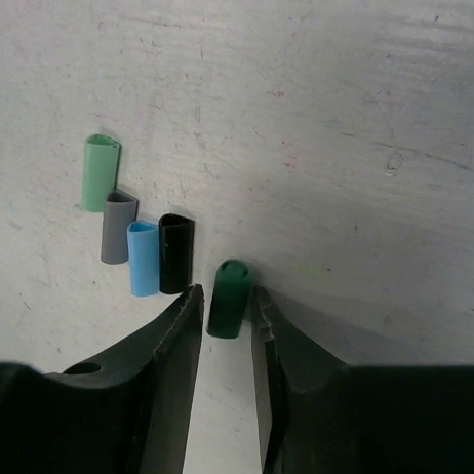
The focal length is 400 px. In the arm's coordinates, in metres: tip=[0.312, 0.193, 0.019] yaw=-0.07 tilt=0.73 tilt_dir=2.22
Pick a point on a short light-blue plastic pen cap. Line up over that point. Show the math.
Short light-blue plastic pen cap: pixel (142, 231)
Spot straight below the gripper: (226, 296)
Gap right in the picture ≈ -0.037 m
Gap up in the picture ≈ 0.019 m
Picture right, in the arm's axes = (cos(yaw), sin(yaw)) = (cos(-0.07), sin(-0.07)) = (0.998, -0.070)
Picture up, in the arm's axes = (-sin(yaw), cos(yaw)) = (0.070, 0.998)
Move = gap right × picture right + gap up × picture up = -0.037 × (0.998, -0.070) + 0.019 × (0.070, 0.998) = (-0.036, 0.022) m
Goal = tip + move = (0.312, 0.193) + (-0.036, 0.022) = (0.276, 0.215) m
Distance to move = √((-0.036)² + 0.022²) = 0.042 m
Lined up to begin with (within 0.02 m)? 0.042 ≥ 0.02, so no
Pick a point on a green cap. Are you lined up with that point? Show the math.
Green cap: pixel (101, 151)
Spot straight below the gripper: (226, 296)
Gap right in the picture ≈ -0.055 m
Gap up in the picture ≈ 0.049 m
Picture right, in the arm's axes = (cos(yaw), sin(yaw)) = (cos(-0.07), sin(-0.07)) = (0.998, -0.070)
Picture up, in the arm's axes = (-sin(yaw), cos(yaw)) = (0.070, 0.998)
Move = gap right × picture right + gap up × picture up = -0.055 × (0.998, -0.070) + 0.049 × (0.070, 0.998) = (-0.051, 0.053) m
Goal = tip + move = (0.312, 0.193) + (-0.051, 0.053) = (0.261, 0.246) m
Distance to move = √((-0.051)² + 0.053²) = 0.074 m
Lined up (within 0.02 m)? 0.074 ≥ 0.02, so no
